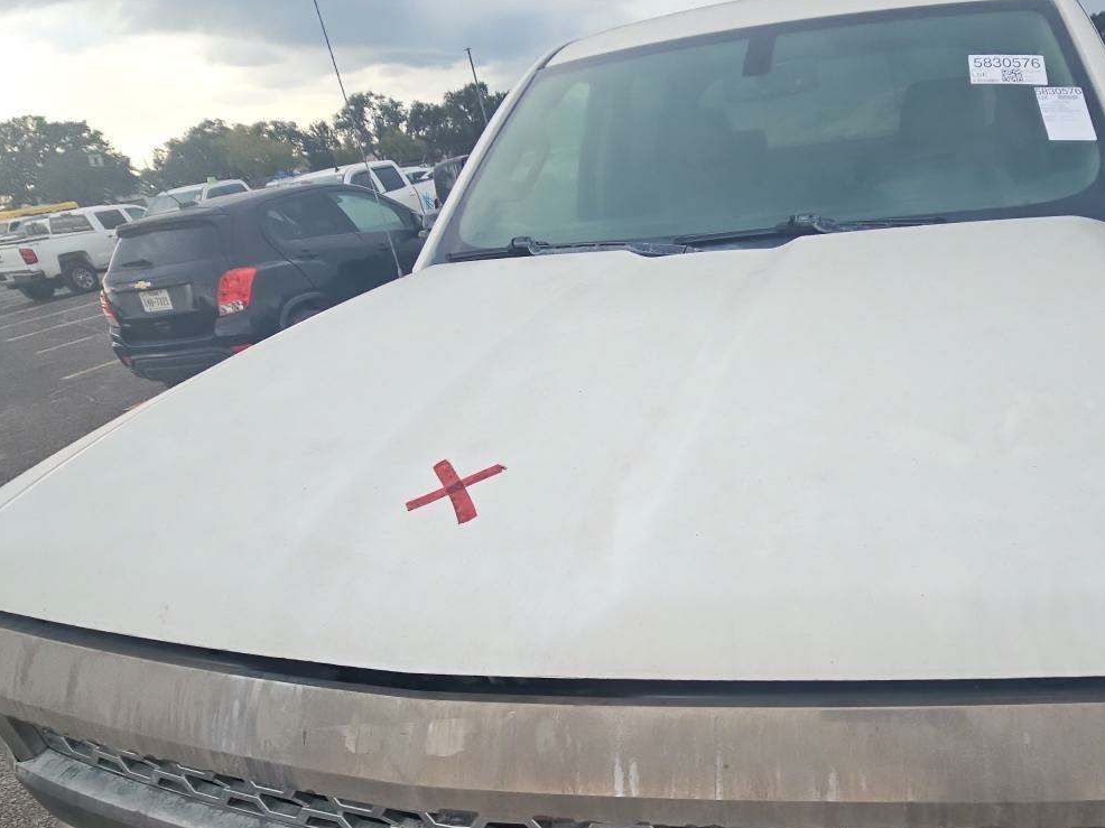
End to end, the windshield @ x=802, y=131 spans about 1.53 m.
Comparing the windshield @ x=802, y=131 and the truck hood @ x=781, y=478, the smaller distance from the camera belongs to the truck hood.
